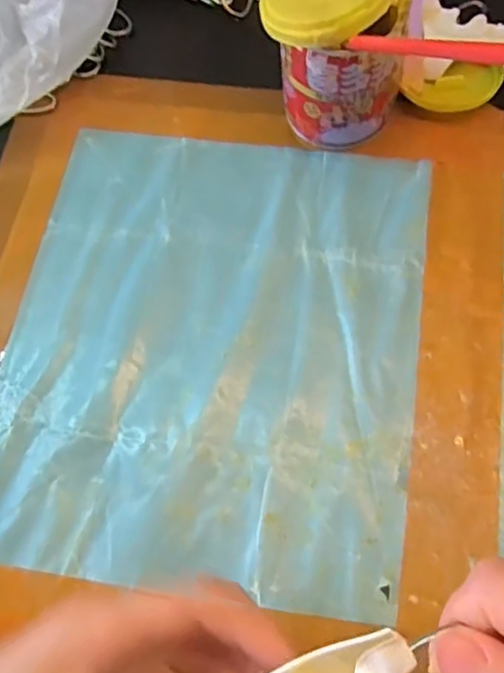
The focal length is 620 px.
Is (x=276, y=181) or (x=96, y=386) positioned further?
(x=276, y=181)

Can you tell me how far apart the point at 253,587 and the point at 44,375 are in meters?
0.151

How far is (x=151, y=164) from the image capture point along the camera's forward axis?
0.370 m

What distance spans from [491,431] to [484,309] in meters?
0.064

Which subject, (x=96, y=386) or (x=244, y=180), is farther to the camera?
(x=244, y=180)

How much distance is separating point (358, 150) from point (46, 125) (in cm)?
19.1

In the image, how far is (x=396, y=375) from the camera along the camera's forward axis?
1.002 feet

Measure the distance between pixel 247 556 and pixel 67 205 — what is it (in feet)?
0.722

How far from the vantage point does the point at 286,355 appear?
31.5 cm

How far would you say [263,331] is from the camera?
322mm

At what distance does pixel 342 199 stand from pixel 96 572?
0.230m

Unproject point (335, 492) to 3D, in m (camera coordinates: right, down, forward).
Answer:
(0.039, 0.073, 0.287)

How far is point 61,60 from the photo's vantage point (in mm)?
356

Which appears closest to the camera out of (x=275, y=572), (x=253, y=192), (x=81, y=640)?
(x=81, y=640)

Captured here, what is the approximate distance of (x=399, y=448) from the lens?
0.293 meters

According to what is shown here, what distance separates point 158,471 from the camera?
30.0 centimetres

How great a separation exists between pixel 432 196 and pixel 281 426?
0.155 metres

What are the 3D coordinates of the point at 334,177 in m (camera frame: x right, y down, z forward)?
(0.047, -0.090, 0.352)

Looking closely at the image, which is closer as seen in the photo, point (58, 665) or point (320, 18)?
point (58, 665)

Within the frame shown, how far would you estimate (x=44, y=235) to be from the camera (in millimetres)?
358

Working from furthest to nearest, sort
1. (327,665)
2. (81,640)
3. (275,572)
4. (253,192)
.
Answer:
(253,192)
(275,572)
(81,640)
(327,665)

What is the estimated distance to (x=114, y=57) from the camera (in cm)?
40.6

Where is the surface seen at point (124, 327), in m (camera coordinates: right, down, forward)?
(-0.067, -0.005, 0.331)
